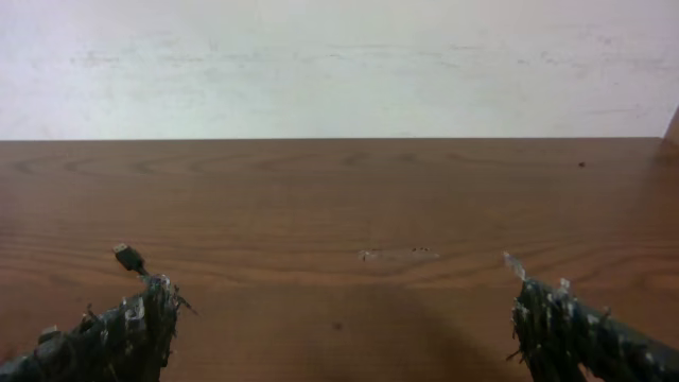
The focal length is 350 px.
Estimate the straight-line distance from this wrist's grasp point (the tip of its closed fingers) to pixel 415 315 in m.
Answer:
0.224

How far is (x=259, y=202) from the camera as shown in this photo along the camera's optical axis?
0.450 metres

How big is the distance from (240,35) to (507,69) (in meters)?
0.432

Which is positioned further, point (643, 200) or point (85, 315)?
point (643, 200)

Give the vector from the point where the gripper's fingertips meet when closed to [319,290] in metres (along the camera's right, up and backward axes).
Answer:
(-0.015, -0.059, -0.226)

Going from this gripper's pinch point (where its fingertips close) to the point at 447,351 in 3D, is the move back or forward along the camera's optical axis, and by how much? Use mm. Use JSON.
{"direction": "forward", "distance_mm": 172}

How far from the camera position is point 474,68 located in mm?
555

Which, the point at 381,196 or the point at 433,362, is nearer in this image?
the point at 433,362

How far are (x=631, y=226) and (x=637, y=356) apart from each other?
0.448 m

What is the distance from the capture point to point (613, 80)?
560 millimetres

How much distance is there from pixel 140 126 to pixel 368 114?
409 mm

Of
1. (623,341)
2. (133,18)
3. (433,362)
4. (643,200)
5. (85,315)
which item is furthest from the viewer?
(133,18)

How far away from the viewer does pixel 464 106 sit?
0.586 meters

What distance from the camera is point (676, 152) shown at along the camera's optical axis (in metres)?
0.560

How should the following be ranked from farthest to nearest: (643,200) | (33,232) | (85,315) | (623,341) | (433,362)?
(643,200) → (33,232) → (85,315) → (433,362) → (623,341)

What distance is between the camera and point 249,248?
14.63 inches

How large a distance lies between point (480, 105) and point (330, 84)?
0.257 metres

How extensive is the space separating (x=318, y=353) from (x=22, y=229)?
391 mm

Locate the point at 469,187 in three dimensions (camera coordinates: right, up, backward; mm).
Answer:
(184, 3, -475)

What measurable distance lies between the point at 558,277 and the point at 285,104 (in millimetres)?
460

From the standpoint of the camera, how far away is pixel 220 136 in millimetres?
622

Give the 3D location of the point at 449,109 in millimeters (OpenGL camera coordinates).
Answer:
(194, 136, -590)

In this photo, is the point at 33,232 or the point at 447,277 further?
the point at 33,232

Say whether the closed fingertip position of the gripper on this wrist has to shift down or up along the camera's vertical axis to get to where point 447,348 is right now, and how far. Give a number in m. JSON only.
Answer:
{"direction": "down", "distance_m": 0.090}

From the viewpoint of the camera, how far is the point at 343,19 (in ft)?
1.717

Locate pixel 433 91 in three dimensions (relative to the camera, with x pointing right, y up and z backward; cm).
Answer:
(16.3, 16.3, -57.5)

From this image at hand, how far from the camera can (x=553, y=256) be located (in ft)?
1.168
